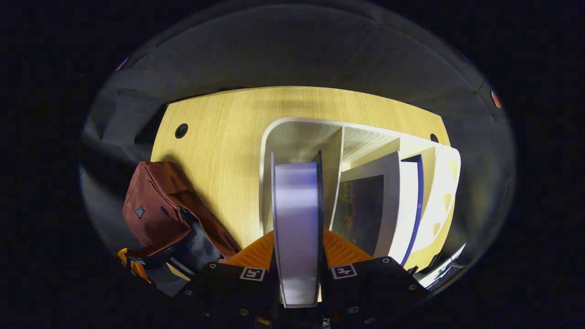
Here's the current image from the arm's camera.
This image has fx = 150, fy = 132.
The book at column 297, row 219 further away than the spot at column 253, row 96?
no

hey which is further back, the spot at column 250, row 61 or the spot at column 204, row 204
the spot at column 204, row 204

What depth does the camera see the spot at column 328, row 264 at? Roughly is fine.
3 in

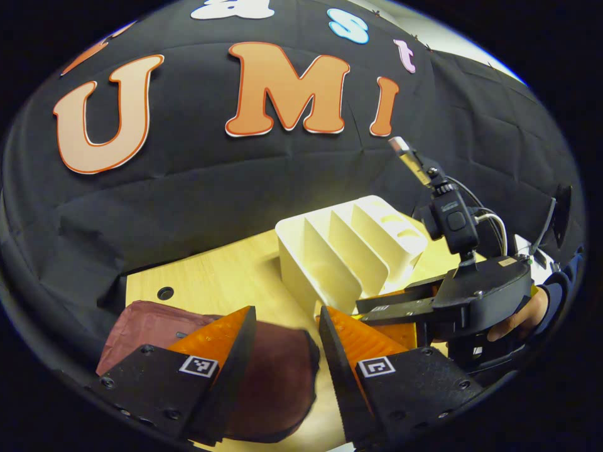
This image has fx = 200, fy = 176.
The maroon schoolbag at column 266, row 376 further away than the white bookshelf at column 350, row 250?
no

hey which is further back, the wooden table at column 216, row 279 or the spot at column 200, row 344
the wooden table at column 216, row 279

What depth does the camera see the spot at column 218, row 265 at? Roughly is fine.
23 in

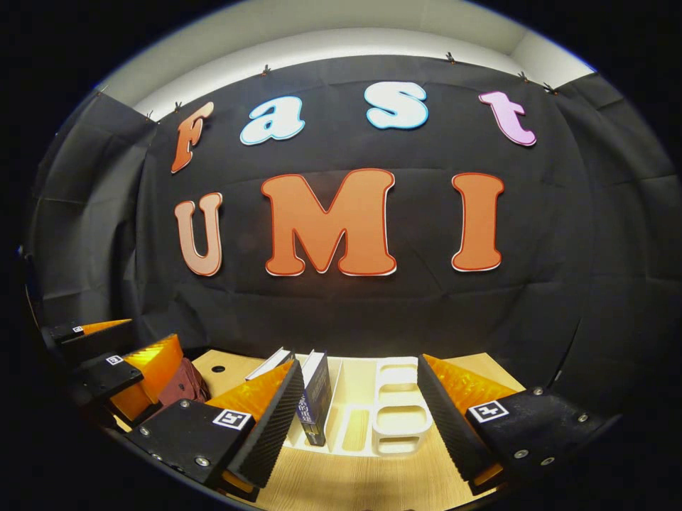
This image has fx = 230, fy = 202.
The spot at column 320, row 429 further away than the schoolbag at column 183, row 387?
no

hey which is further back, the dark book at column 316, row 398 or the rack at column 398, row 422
the dark book

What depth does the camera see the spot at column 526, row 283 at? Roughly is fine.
20 in

